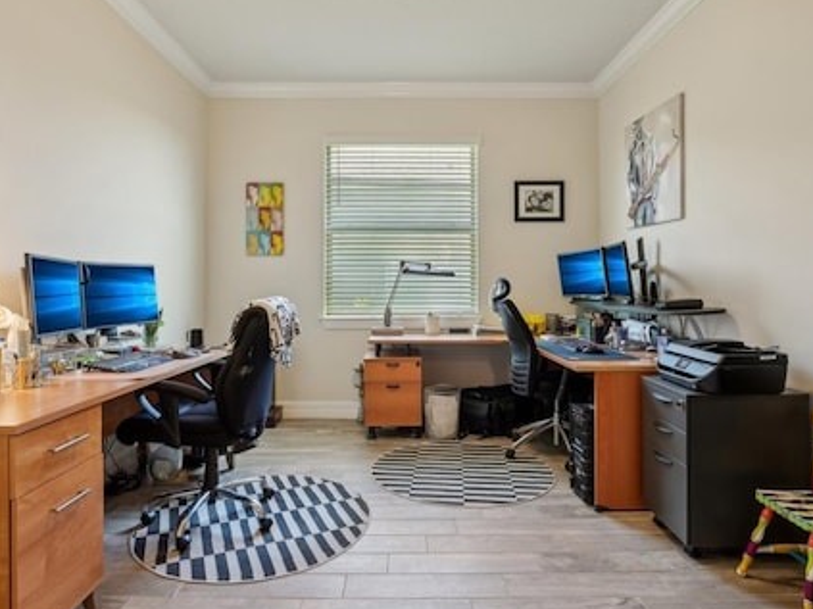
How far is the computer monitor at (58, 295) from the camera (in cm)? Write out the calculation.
Endpoints: (53, 257), (53, 334)
Physical span ≈ 32.6 cm
Span in pixels = 334 - 257 = 77 px
Focal length ≈ 510 px
Depth = focal length × physical span / span in pixels = 510 × 32.6 / 77 = 215.9 cm
